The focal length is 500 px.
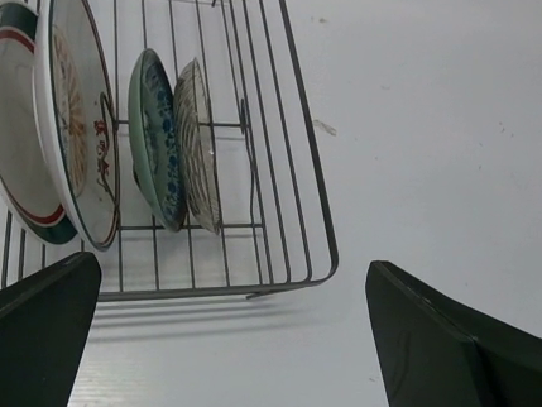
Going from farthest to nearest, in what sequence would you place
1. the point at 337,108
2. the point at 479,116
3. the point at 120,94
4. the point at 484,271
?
the point at 479,116
the point at 337,108
the point at 484,271
the point at 120,94

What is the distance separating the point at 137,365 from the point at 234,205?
17.4 centimetres

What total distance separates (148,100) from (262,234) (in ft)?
0.546

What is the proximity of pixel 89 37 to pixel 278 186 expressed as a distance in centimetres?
22.6

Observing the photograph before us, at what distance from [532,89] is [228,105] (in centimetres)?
45.2

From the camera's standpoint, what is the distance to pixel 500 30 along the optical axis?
0.749 metres

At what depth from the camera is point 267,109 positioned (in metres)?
0.551

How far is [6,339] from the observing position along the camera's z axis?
9.4 cm

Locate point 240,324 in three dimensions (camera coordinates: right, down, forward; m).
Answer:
(-0.027, 0.107, 0.439)

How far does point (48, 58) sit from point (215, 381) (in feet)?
0.919

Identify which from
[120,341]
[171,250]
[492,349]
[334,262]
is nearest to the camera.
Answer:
[492,349]

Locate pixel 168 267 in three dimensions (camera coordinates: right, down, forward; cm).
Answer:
(-9.2, 5.7, 44.0)

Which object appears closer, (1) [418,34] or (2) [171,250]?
(2) [171,250]

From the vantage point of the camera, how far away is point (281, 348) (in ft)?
1.445

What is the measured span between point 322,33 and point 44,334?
58.5 centimetres

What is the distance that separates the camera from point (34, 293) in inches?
4.20

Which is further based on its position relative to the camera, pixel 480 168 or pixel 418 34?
pixel 418 34

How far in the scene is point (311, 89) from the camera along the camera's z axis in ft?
1.918

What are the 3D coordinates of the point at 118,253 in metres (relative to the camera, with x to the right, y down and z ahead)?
(-0.135, 0.044, 0.431)

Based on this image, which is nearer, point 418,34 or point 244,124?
point 244,124

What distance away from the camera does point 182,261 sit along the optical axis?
446 millimetres

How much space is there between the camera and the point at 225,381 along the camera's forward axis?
41.3 centimetres

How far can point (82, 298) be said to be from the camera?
0.448 ft
